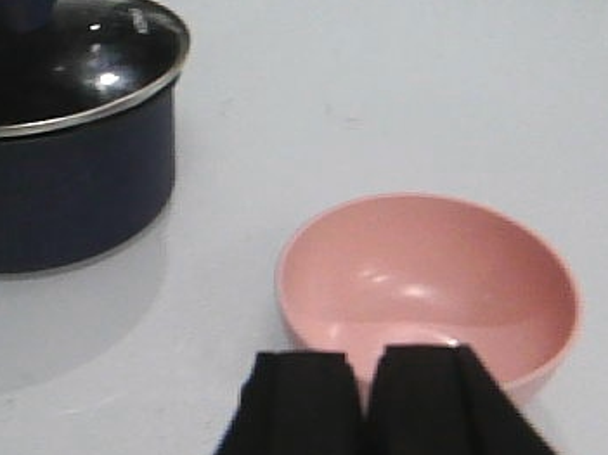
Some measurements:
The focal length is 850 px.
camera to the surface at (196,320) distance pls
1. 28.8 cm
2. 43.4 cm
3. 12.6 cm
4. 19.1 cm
2.
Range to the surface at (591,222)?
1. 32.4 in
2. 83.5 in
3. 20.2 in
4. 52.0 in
3.
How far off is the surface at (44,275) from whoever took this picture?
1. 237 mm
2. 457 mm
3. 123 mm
2.
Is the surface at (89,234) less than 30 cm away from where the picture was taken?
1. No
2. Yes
1.
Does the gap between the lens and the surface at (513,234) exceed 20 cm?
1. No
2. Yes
2.
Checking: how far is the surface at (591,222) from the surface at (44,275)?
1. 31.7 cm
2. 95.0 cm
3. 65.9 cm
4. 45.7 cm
1.
